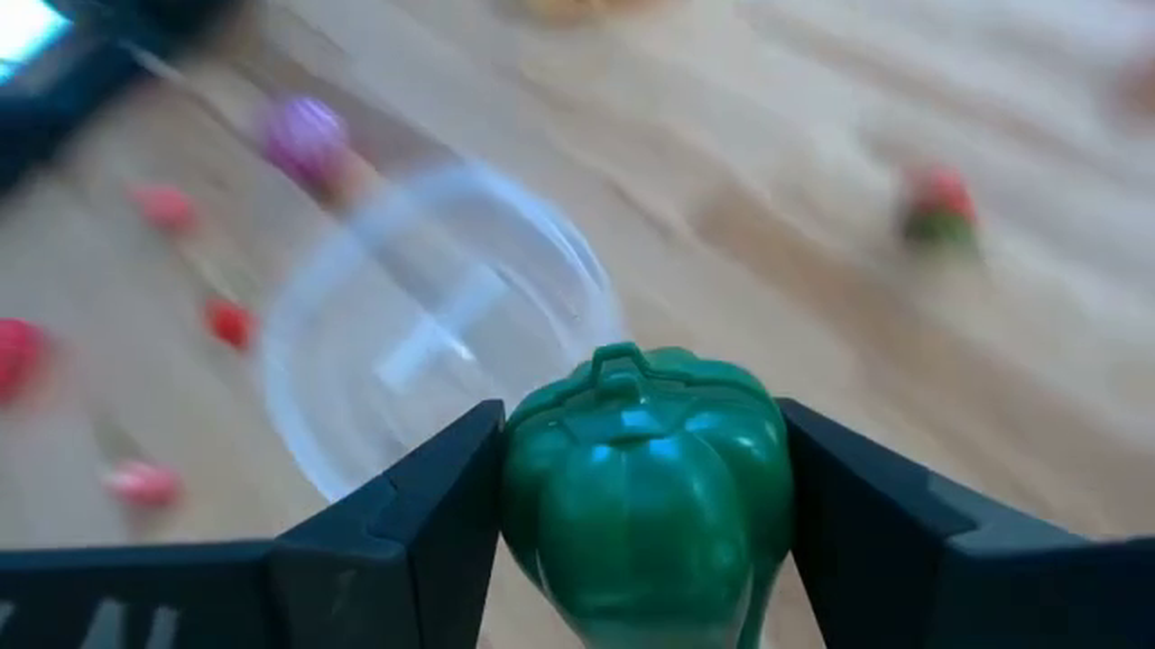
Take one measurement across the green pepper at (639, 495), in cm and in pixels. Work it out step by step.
Actual span ≈ 4.3 cm
Edges: (502, 495), (791, 495)
Span in pixels = 791 - 502 = 289 px
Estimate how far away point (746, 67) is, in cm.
36.6
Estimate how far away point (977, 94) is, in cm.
32.0
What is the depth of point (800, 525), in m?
0.089
